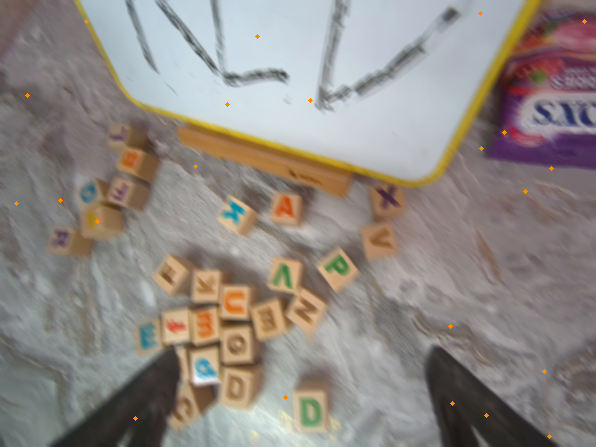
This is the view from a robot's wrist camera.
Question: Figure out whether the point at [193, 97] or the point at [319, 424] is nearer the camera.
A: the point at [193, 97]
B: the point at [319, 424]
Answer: B

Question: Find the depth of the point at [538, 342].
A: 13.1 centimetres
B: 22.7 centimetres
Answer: B

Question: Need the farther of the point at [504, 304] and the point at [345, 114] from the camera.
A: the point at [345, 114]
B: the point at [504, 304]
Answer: B

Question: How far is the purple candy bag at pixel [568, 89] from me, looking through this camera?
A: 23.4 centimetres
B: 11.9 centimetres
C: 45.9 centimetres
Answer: A

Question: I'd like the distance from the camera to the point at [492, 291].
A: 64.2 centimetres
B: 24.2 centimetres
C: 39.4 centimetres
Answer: B

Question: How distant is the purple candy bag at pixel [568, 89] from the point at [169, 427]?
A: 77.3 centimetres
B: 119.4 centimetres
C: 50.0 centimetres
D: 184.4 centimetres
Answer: C

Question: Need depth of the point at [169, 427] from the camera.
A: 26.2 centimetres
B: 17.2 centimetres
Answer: A

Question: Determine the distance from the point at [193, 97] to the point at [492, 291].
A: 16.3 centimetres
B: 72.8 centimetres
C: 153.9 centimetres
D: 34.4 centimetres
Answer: D

